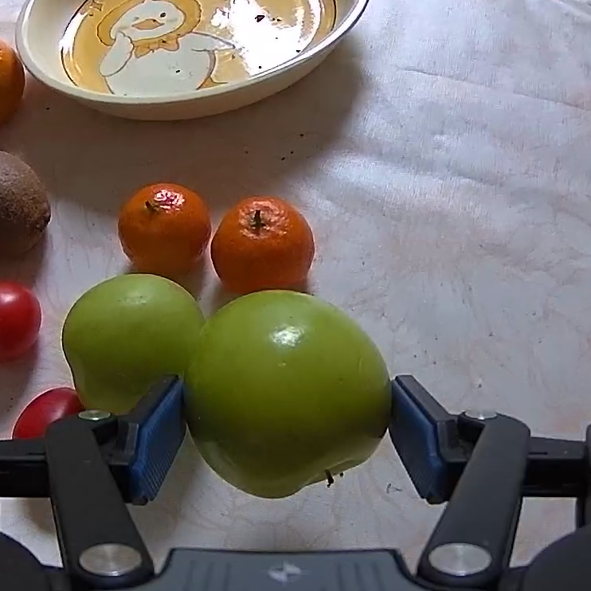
Input: Set the gripper width for the green apple at <284, 384>: how wide is it, in cm?
Output: About 4.6cm.
Input: Depth comparison between the green apple at <284, 384> and the duck-printed plate at <201, 10>: which is farther?
Output: The duck-printed plate is the more distant one.
